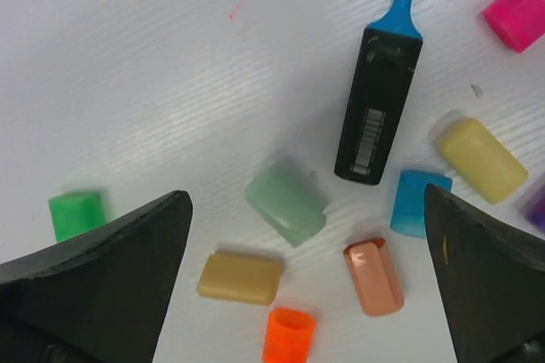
L/R offset to the orange cap at (289, 332): Left by 1.1 cm
fingertip distance (the barcode at (374, 118)): 6.2 cm
